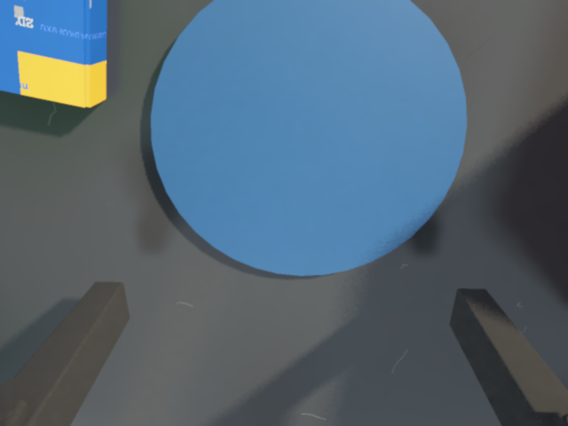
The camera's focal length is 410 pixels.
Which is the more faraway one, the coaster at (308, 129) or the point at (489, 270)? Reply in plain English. In terms of distance to the camera, between the coaster at (308, 129) and the point at (489, 270) the larger belongs to the point at (489, 270).
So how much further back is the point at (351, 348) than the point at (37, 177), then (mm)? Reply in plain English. Relative to the point at (37, 177), the point at (351, 348) is further back by 31 millimeters.
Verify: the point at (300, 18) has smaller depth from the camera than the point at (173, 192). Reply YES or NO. YES
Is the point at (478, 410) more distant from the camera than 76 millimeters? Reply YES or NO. YES
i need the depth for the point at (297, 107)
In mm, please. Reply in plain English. Along the camera's viewing axis, the point at (297, 107) is 112 millimeters out.
